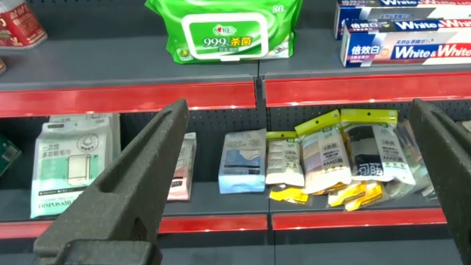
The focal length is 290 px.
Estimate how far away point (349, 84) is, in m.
0.421
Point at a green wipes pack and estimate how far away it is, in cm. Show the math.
Location: (230, 19)
Edges: (166, 25), (297, 16)
Apparent size = √((297 - 166)² + (25 - 16)²) = 131 px
Actual size ≈ 18.4 cm
Depth = focal length × actual size / apparent size = 290 × 18.4 / 131 = 40.7 cm
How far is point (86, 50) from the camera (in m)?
0.498
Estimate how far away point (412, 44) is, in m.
0.406
